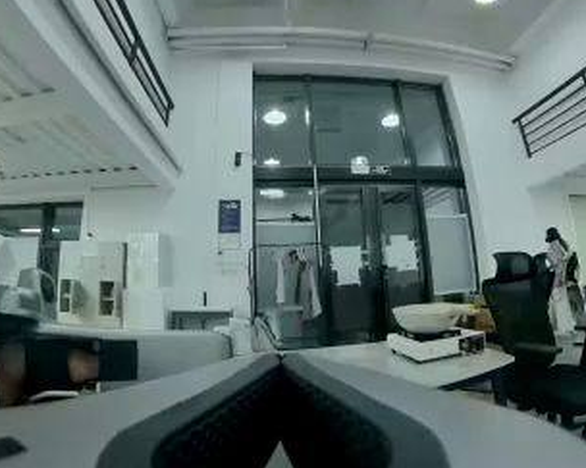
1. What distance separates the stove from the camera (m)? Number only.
1.02
